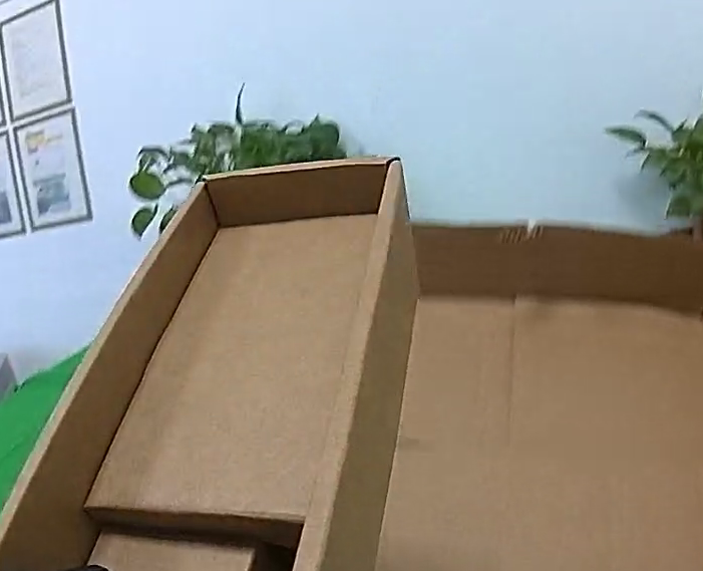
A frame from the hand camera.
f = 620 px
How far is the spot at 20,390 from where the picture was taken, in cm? 72.7 centimeters
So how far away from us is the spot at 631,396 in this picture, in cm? 42.4 centimeters
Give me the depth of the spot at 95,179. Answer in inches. 62.6 inches
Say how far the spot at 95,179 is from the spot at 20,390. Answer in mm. 1002 millimeters
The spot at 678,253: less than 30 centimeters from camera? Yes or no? no
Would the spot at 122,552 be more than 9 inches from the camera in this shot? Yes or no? no
